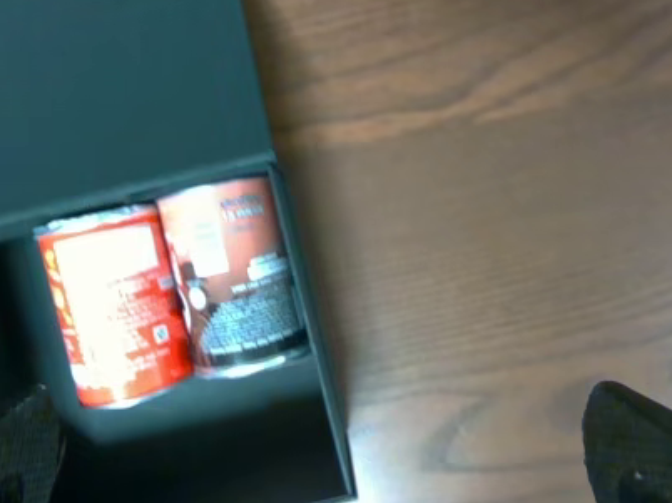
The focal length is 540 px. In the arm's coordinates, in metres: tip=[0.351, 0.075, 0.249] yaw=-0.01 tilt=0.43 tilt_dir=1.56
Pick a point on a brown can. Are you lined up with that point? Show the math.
Brown can: pixel (219, 218)
Spot straight below the gripper: (313, 287)
Offset right in the image: about -0.048 m
Offset up in the image: about 0.039 m
Image right, in the arm's axes = (cos(yaw), sin(yaw)) = (cos(-0.01), sin(-0.01)) = (1.000, -0.010)
Image up, in the arm's axes = (-sin(yaw), cos(yaw)) = (0.010, 1.000)
Move = offset right * image right + offset up * image up = -0.048 * (1.000, -0.010) + 0.039 * (0.010, 1.000) = (-0.048, 0.039) m
New position = tip + move = (0.351, 0.075) + (-0.048, 0.039) = (0.303, 0.114) m
Distance to move = sqrt((-0.048)^2 + 0.039^2) = 0.062 m
Lined up (within 0.02 m)? 0.062 >= 0.02, so no
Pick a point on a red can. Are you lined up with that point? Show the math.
Red can: pixel (104, 253)
Spot straight below the gripper: (313, 287)
Offset right in the image: about -0.109 m
Offset up in the image: about 0.020 m
Image right, in the arm's axes = (cos(yaw), sin(yaw)) = (cos(-0.01), sin(-0.01)) = (1.000, -0.010)
Image up, in the arm's axes = (-sin(yaw), cos(yaw)) = (0.010, 1.000)
Move = offset right * image right + offset up * image up = -0.109 * (1.000, -0.010) + 0.020 * (0.010, 1.000) = (-0.109, 0.021) m
New position = tip + move = (0.351, 0.075) + (-0.109, 0.021) = (0.242, 0.096) m
Distance to move = sqrt((-0.109)^2 + 0.021^2) = 0.111 m
Lined up (within 0.02 m)? 0.111 >= 0.02, so no
